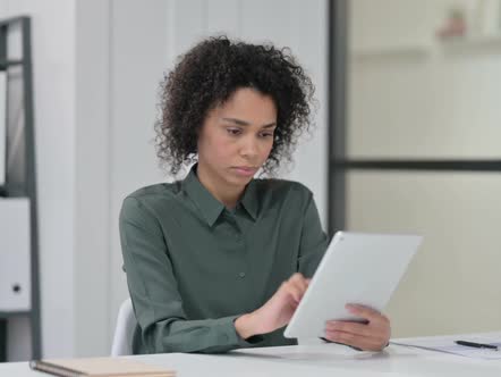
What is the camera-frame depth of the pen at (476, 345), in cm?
396.4
